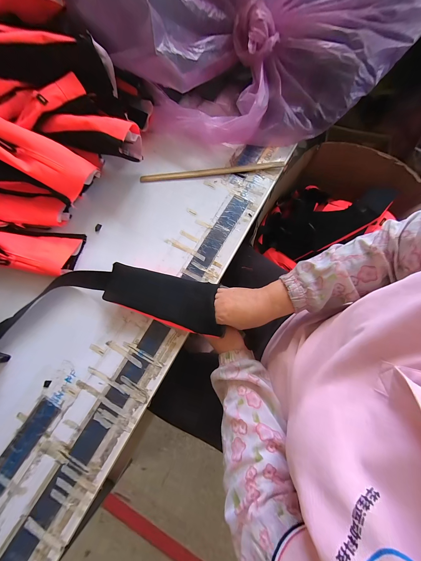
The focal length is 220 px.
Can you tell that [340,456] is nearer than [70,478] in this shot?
Yes

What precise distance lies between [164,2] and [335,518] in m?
0.770

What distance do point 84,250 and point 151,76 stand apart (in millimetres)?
408

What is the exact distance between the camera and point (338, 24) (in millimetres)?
444

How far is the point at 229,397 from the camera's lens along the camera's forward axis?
34.0cm

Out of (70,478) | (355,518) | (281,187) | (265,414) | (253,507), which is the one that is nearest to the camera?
(355,518)

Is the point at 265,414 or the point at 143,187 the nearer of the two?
the point at 265,414

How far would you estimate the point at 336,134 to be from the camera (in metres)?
1.158

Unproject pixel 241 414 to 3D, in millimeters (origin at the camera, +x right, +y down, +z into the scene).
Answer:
(47, 198, 315)

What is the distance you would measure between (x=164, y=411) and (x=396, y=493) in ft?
1.368

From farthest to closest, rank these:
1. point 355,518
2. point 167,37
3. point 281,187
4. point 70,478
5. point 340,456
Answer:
1. point 281,187
2. point 167,37
3. point 70,478
4. point 340,456
5. point 355,518

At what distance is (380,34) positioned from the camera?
0.447 meters

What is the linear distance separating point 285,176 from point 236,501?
960 mm

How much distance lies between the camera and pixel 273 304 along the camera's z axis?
33.6 centimetres

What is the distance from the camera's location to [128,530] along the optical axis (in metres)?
0.923

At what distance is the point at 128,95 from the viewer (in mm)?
508

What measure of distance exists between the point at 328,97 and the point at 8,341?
0.832 m

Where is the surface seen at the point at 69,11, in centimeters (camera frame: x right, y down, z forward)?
(-30.0, -57.6, 48.0)

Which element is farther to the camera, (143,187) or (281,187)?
(281,187)

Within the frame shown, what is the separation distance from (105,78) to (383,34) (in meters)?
0.584

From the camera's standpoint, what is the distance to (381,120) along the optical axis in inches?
42.54

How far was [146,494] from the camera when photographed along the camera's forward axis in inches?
36.70

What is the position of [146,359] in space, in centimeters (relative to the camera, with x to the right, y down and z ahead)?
(-11.8, 14.9, 40.6)
